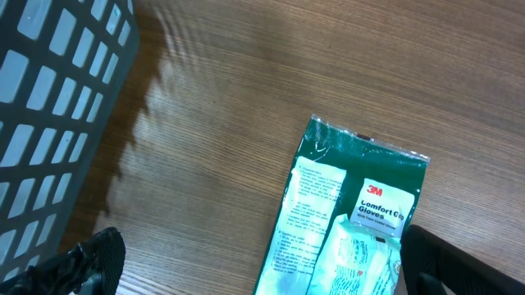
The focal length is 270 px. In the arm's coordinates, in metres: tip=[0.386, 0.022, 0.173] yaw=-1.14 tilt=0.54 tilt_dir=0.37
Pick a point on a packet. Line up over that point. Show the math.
Packet: pixel (353, 189)
Where the gripper would land: (255, 195)
Gap right in the picture ~ 0.098 m
Gap up in the picture ~ 0.008 m
Picture right, in the arm's axes = (cos(yaw), sin(yaw)) = (cos(-1.14), sin(-1.14)) = (0.418, -0.909)
Picture up, in the arm's axes = (-sin(yaw), cos(yaw)) = (0.909, 0.418)
Move = gap right * picture right + gap up * picture up = 0.098 * (0.418, -0.909) + 0.008 * (0.909, 0.418) = (0.048, -0.086) m
Goal = tip + move = (0.386, 0.022) + (0.048, -0.086) = (0.434, -0.064) m
Distance to move = sqrt(0.048**2 + (-0.086)**2) = 0.098 m
Lined up already (within 0.02 m)? 0.098 >= 0.02, so no
